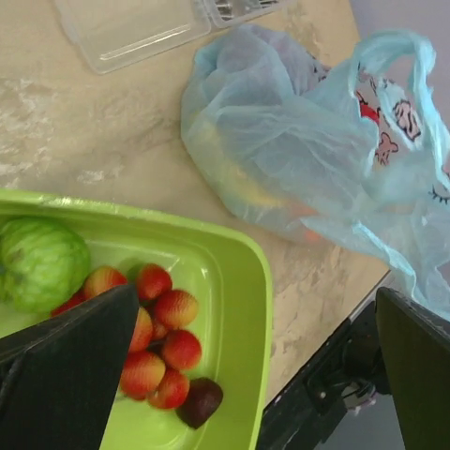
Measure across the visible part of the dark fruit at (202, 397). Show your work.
Real size ~ 4.8 cm
Edges: (189, 425), (211, 381)
Size in pixels = sqrt((211 - 189)**2 + (425 - 381)**2) = 49 px
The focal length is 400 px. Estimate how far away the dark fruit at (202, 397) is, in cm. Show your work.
Depth = focal length * real size / size in pixels = 400 * 4.8 / 49 = 39.2 cm
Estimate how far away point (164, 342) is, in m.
0.371
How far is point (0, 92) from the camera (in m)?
0.328
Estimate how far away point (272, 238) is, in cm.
53.3
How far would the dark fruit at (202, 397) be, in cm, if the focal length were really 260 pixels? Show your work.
Depth = focal length * real size / size in pixels = 260 * 4.8 / 49 = 25.5 cm
